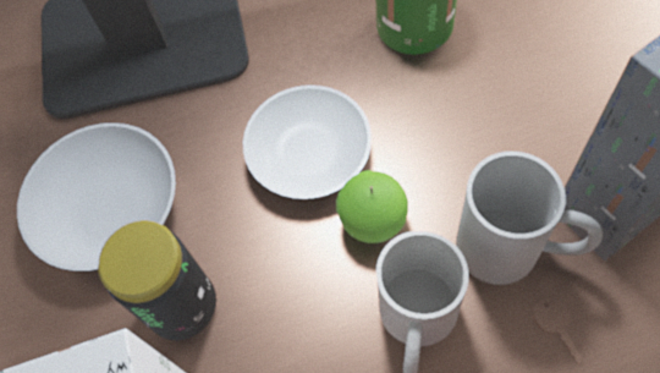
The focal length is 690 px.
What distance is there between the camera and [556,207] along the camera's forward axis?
1.707ft

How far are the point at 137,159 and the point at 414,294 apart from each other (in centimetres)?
29.0

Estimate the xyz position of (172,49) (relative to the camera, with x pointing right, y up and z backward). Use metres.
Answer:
(-0.166, 0.145, -0.717)

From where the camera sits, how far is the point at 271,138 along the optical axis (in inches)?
26.14

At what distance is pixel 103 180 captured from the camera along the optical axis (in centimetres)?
66.2

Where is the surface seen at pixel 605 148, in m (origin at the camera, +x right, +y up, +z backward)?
(0.194, 0.027, -0.491)

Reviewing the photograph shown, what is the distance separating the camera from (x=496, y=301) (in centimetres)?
58.8

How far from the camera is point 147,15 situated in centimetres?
66.8

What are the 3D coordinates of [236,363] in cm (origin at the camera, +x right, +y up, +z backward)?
(-7.8, -14.7, -58.2)

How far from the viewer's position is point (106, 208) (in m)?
0.649

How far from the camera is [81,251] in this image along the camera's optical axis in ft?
2.052

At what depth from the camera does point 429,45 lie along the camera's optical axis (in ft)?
2.248

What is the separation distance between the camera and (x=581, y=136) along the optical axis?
25.49 inches
